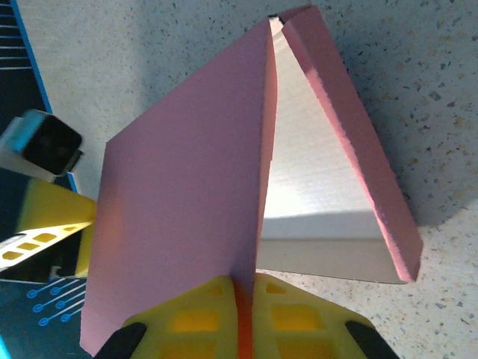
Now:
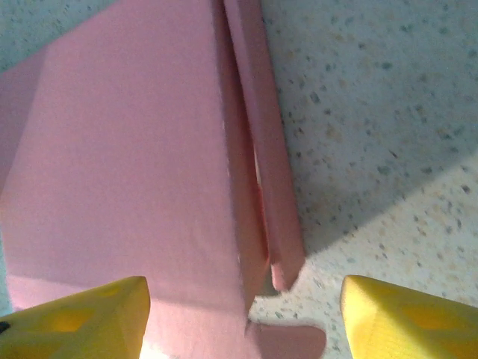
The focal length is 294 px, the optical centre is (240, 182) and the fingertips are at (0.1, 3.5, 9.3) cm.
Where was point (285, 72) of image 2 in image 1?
[399, 82]
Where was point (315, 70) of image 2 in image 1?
[430, 72]
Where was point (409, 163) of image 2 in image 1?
out of view
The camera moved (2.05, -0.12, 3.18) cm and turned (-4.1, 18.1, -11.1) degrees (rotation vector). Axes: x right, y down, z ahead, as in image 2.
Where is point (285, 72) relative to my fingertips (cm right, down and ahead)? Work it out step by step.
Same point in image 1: (399, 82)
Lens distortion: small, but the shift is too small to rely on once the turn is undone
Estimated depth: about 12.6 cm
Right of the camera = (x - centre x) * depth / focal length = (285 - 240) * 12.6 / 294 = 1.9 cm
Down from the camera = (y - centre y) * depth / focal length = (72 - 182) * 12.6 / 294 = -4.7 cm
From the fingertips = (right, down, depth) - fingertips = (1.9, -4.7, 12.6) - (0.1, 3.5, 9.3) = (1.8, -8.2, 3.3) cm
Between the fingers? no
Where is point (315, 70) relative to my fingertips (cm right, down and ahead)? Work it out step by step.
Same point in image 1: (430, 72)
Lens distortion: small, but the shift is too small to rely on once the turn is undone
Estimated depth: about 12.0 cm
Right of the camera = (x - centre x) * depth / focal length = (315 - 240) * 12.0 / 294 = 3.1 cm
Down from the camera = (y - centre y) * depth / focal length = (70 - 182) * 12.0 / 294 = -4.6 cm
From the fingertips = (right, down, depth) - fingertips = (3.1, -4.6, 12.0) - (0.1, 3.5, 9.3) = (3.0, -8.1, 2.7) cm
Between the fingers? no
